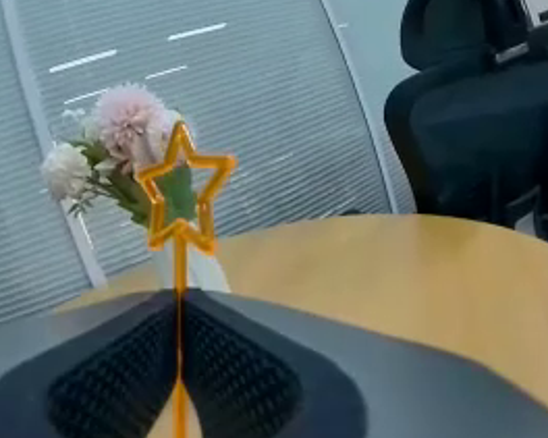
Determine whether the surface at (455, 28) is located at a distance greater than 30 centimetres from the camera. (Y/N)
Y
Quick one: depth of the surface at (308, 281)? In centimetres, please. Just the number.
56.9
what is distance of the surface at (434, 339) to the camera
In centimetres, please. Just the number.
36.2
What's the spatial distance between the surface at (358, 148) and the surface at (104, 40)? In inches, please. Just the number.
38.0
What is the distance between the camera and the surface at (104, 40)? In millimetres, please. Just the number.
682
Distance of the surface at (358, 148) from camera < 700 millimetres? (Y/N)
N
